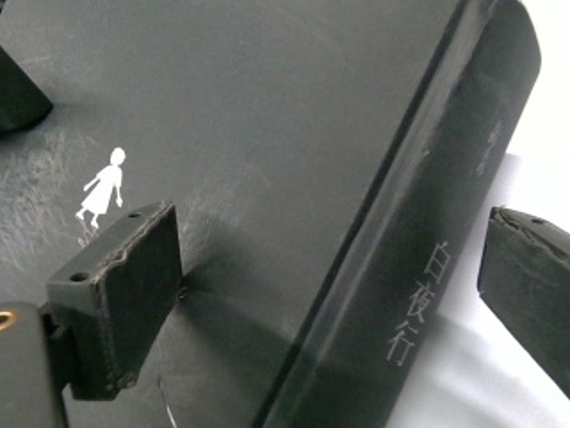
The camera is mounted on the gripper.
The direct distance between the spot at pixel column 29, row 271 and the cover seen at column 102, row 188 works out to 3 cm.
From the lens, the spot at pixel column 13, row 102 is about 14 cm away.
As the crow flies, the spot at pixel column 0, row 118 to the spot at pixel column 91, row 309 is 12 cm.
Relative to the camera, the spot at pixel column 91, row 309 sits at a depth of 6 cm.
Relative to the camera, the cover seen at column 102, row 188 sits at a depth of 13 cm.
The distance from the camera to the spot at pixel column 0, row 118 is 14 cm.
